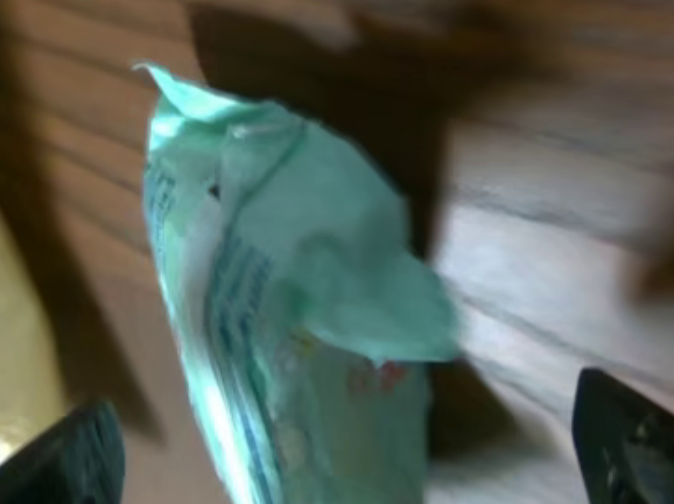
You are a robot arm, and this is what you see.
how much distance between gripper fingers and the wipes pack at <310, 314>
I need it in centimetres. Just the number.
Answer: 2
